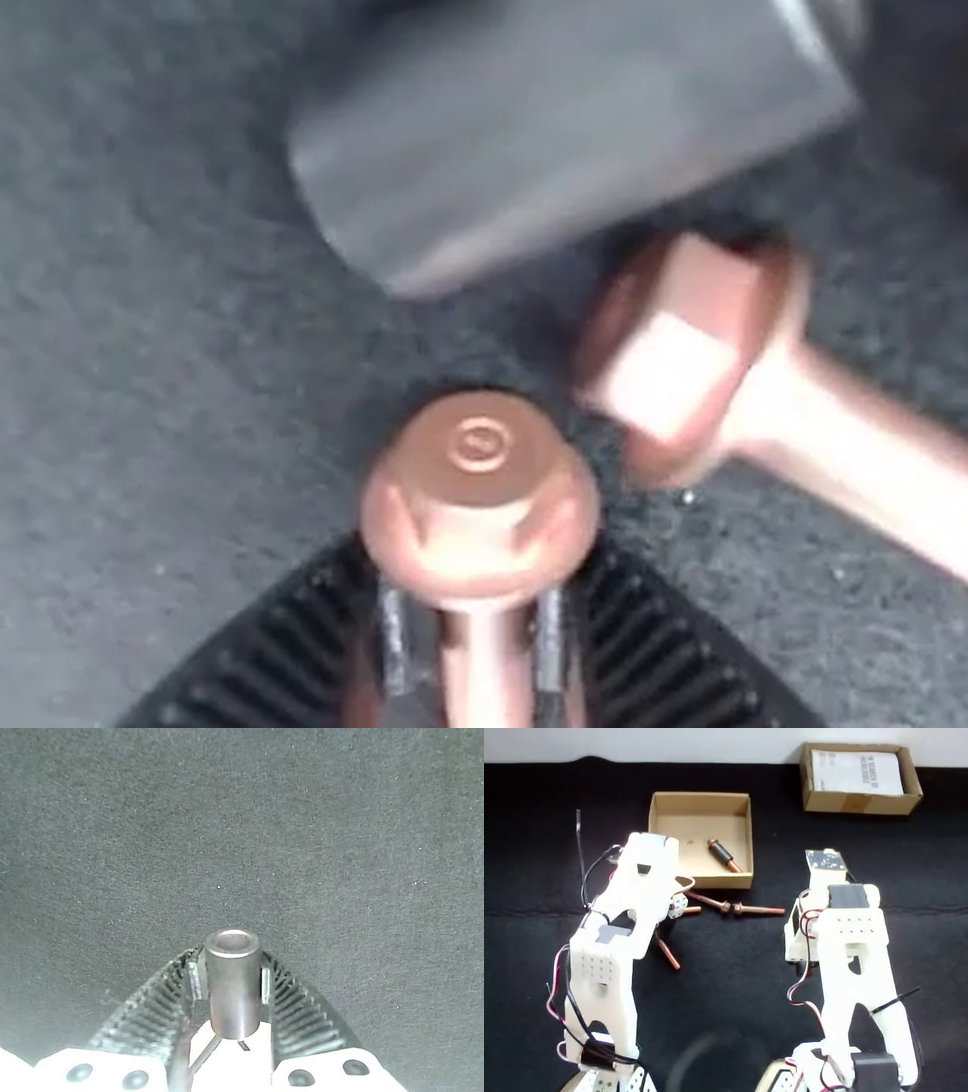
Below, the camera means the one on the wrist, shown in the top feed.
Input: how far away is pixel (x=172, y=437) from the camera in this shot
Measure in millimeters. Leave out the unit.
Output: 115
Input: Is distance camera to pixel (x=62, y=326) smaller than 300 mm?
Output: Yes
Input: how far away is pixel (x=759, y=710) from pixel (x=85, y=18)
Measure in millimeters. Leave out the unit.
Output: 70
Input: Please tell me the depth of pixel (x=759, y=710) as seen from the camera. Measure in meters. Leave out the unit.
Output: 0.087
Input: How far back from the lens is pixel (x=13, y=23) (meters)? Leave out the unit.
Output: 0.086
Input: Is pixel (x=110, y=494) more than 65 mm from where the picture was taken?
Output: Yes
